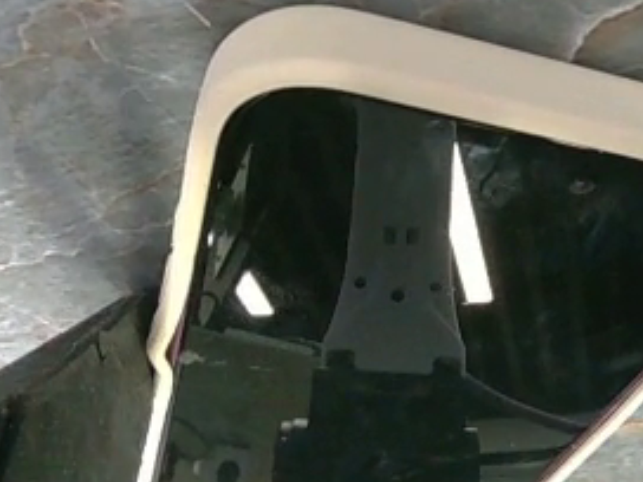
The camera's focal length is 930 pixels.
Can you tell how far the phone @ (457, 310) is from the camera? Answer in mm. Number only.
128
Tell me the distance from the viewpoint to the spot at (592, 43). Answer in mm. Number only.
103
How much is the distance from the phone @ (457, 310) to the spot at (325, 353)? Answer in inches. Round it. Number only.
1
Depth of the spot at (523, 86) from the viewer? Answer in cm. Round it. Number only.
10
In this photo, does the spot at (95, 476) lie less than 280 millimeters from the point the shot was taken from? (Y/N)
Y
